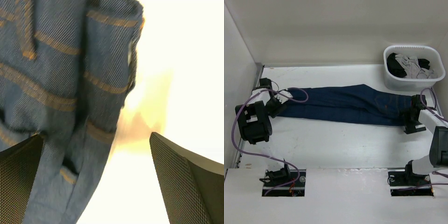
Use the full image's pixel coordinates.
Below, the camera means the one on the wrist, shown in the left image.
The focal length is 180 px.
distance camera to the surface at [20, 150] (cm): 11
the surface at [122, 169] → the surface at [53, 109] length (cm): 10
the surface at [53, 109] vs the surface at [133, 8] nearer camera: surface at [133, 8]
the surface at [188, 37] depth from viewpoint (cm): 11
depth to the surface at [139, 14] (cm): 10
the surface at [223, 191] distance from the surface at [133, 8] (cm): 9
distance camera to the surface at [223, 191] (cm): 6
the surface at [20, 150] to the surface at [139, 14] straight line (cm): 10
